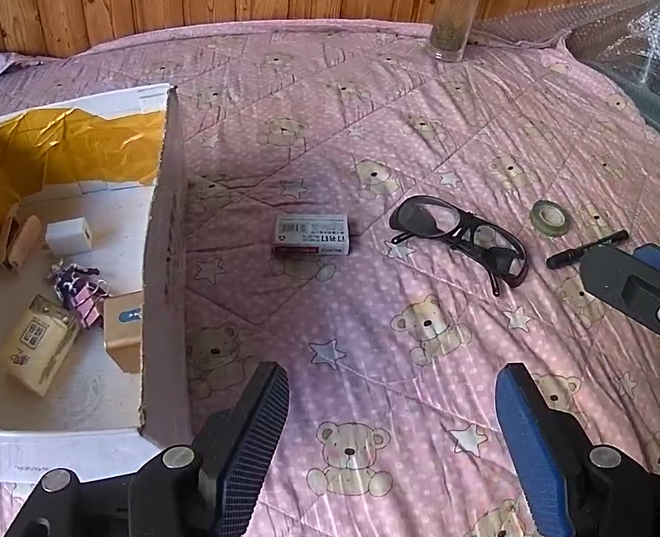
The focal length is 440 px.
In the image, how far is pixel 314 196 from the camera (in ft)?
1.481

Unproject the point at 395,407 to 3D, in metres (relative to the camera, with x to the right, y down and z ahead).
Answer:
(0.048, 0.107, 0.324)

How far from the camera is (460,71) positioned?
64.8 cm

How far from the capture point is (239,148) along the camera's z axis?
1.611 feet

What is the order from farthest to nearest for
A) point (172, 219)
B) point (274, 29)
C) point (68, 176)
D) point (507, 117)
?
point (274, 29), point (507, 117), point (68, 176), point (172, 219)

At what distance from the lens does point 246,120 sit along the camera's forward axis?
52.4 centimetres

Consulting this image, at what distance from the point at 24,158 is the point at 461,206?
0.477 metres

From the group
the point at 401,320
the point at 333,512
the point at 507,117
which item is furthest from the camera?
the point at 507,117

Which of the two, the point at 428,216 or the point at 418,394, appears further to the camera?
the point at 428,216

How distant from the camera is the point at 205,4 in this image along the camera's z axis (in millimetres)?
630

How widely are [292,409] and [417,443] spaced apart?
0.096 meters

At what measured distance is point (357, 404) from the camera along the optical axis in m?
0.324

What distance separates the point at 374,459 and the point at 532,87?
64.8 cm

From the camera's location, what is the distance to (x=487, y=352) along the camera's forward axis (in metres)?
0.353

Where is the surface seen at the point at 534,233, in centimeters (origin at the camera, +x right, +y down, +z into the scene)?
(22.1, -3.8, 44.1)

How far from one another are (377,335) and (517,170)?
0.966 feet

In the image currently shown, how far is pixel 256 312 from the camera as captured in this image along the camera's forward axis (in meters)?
0.366

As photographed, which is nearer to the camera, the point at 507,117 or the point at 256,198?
the point at 256,198

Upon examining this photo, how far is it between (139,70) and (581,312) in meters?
0.686

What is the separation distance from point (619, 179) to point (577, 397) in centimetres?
35.9

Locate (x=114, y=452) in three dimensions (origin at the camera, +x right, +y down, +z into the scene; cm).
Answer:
(-12.1, 9.9, 20.6)

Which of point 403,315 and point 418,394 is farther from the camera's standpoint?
point 403,315

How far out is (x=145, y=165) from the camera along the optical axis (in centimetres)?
42.5
